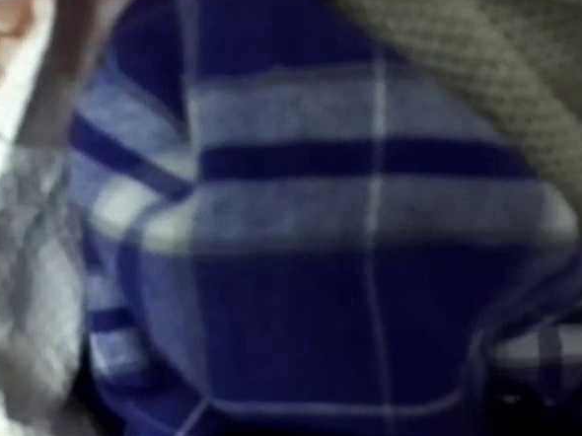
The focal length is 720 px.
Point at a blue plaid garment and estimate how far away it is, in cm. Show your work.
Position in the image: (339, 258)
Opposite edges: (327, 8), (356, 432)
Size in the image = √((356 - 327)² + (432 - 8)²) = 425 px
True size ≈ 6.2 cm
Distance from the camera = focal length · true size / size in the image = 720 · 6.2 / 425 = 10.5 cm
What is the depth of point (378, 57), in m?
0.103
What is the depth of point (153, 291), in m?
0.111
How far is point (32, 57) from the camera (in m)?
0.131
